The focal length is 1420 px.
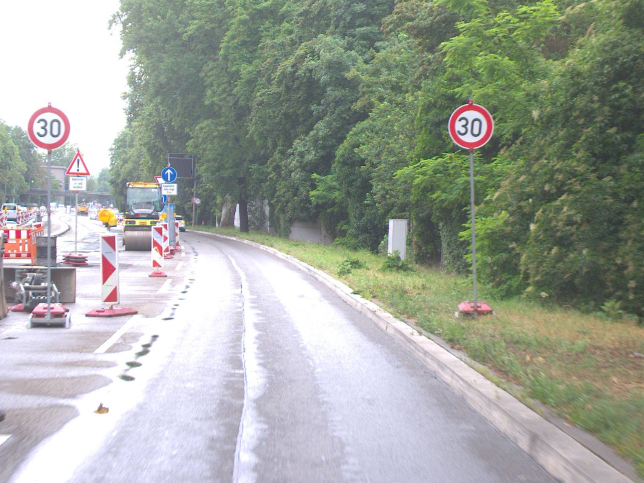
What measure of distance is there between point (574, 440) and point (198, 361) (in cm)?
650

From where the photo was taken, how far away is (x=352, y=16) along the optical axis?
66.9m

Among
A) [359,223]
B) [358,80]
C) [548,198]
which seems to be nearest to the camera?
[548,198]

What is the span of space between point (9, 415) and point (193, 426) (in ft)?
4.46

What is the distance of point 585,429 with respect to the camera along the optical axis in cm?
961

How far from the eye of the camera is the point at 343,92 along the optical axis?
211 ft

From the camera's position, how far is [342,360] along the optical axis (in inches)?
596

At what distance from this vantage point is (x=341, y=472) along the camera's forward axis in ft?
28.1

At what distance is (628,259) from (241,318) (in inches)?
233

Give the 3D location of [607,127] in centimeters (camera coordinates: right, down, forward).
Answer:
(459, -183, 2291)

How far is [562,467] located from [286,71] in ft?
201

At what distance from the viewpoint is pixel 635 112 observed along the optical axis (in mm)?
23141

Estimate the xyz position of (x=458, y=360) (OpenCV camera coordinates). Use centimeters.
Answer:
(133, 115, 1383)

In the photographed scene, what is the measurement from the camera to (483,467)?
878cm

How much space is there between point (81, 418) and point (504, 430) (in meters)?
3.13

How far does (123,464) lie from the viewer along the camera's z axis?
8765 mm

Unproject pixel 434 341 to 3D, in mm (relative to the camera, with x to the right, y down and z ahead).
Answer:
(1265, 1121, 16076)

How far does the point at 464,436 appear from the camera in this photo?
32.9 ft

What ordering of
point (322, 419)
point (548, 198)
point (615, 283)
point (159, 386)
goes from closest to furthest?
1. point (322, 419)
2. point (159, 386)
3. point (615, 283)
4. point (548, 198)

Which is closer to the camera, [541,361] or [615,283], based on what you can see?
[541,361]

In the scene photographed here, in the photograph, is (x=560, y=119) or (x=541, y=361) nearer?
(x=541, y=361)

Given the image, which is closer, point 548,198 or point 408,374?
point 408,374

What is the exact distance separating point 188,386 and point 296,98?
58.0 meters
